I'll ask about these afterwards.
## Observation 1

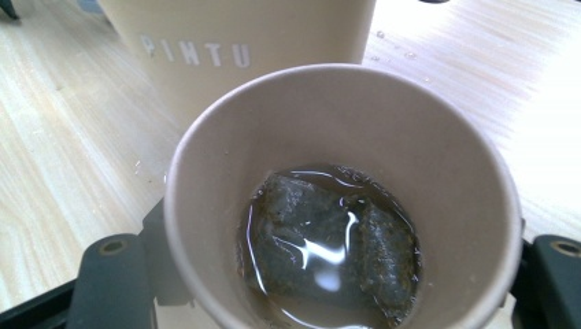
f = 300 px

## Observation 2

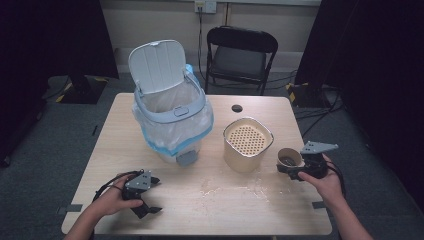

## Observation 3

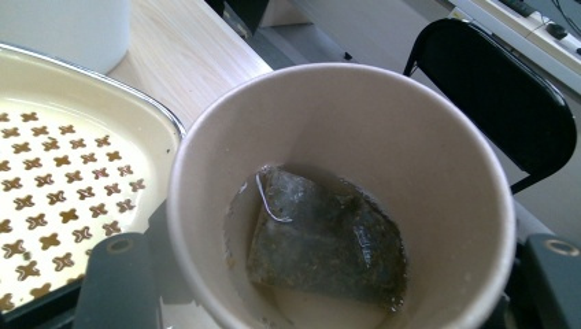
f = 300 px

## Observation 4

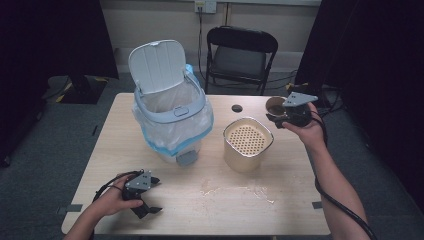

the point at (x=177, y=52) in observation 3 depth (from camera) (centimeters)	39
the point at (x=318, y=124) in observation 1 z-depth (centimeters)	11
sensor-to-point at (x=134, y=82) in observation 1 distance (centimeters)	26
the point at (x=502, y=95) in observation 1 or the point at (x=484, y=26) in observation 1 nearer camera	point at (x=502, y=95) in observation 1
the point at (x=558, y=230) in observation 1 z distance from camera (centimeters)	17
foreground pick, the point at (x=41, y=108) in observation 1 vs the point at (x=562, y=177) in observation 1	point at (x=562, y=177) in observation 1
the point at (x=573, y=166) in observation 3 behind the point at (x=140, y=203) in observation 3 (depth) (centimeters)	97
